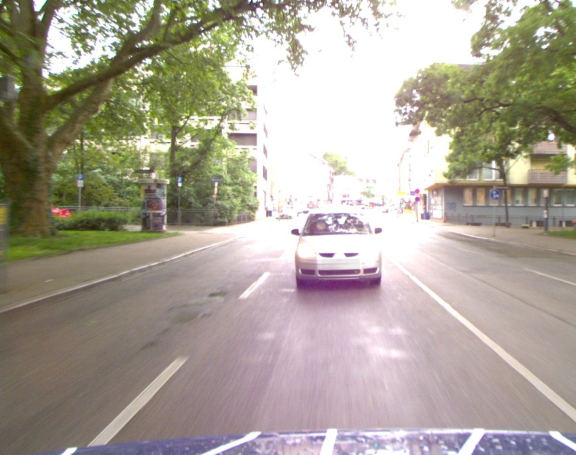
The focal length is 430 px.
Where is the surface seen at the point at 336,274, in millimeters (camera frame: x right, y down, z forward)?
(924, 830, 7755)

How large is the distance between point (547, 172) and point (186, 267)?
38114mm

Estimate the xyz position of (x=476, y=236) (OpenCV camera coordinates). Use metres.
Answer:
(11.09, 0.51, 24.33)

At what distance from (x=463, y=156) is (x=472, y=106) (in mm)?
5298

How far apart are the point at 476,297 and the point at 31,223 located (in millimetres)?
13981

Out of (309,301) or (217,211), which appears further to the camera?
(217,211)

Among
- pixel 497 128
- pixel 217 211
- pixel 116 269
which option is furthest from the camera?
pixel 217 211

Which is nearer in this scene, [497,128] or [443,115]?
[443,115]

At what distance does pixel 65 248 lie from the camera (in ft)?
47.6

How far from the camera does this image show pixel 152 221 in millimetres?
22477

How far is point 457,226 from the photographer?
33.2m

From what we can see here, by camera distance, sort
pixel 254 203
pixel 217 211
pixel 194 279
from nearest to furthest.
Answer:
1. pixel 194 279
2. pixel 217 211
3. pixel 254 203

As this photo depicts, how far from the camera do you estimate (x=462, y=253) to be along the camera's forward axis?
15.0m

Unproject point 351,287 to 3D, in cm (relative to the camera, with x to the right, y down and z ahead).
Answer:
(132, 120, 866)

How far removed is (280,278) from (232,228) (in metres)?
20.9

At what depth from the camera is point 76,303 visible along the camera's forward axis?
849 centimetres

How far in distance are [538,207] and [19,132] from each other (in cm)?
4209

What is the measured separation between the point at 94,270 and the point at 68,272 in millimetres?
573

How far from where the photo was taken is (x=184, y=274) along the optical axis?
38.3 ft

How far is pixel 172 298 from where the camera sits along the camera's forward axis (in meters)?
8.68

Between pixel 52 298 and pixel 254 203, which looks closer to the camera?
pixel 52 298

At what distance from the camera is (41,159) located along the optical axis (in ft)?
50.5

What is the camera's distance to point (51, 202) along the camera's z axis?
1600 centimetres
